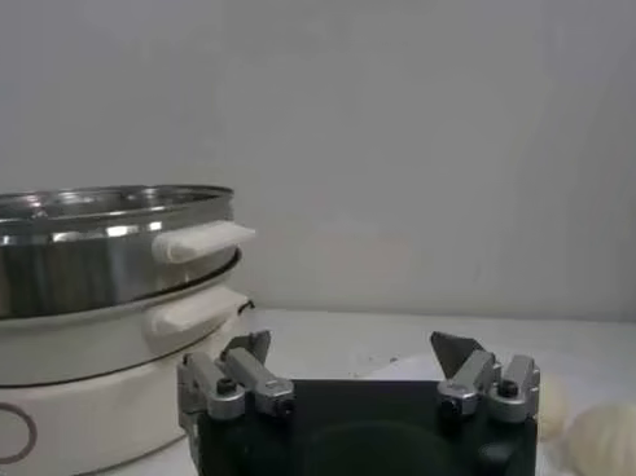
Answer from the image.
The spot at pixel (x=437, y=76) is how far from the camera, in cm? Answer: It's about 57.1 cm away.
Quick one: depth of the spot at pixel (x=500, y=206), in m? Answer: The spot at pixel (x=500, y=206) sits about 0.597 m away.
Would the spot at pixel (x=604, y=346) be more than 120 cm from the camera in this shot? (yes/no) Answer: No.
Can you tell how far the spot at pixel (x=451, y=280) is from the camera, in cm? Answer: Estimated at 64.1 cm.
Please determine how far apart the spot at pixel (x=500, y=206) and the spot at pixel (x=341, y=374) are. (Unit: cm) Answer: About 32.1 cm apart.
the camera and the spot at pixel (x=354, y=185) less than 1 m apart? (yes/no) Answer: Yes.
